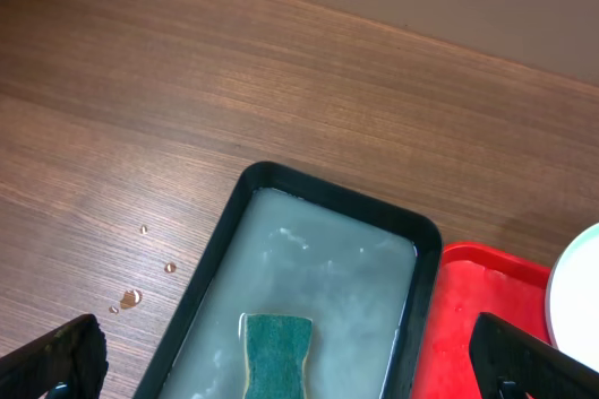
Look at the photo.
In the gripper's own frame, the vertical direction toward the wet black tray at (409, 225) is down.
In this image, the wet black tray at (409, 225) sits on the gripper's right.
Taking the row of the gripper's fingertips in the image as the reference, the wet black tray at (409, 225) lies above it.
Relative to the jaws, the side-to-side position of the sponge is 7 millimetres to the left.
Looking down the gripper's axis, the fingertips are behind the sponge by 146 millimetres.
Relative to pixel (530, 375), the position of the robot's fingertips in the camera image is higher.
